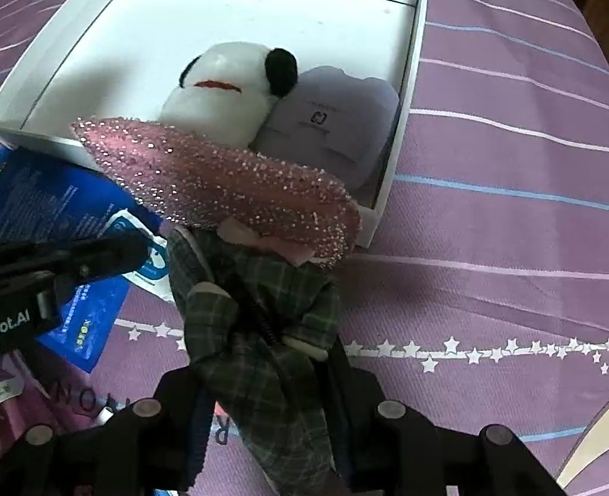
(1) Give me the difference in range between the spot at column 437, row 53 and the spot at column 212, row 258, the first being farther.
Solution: roughly 9.5 cm
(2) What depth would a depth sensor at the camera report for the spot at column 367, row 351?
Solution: roughly 15.9 cm
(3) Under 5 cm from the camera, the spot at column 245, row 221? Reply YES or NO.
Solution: NO
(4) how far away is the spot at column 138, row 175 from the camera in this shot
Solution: roughly 11.1 cm
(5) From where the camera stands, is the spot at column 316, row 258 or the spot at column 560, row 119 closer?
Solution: the spot at column 316, row 258
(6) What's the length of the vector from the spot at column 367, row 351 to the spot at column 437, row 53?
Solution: roughly 18.9 cm
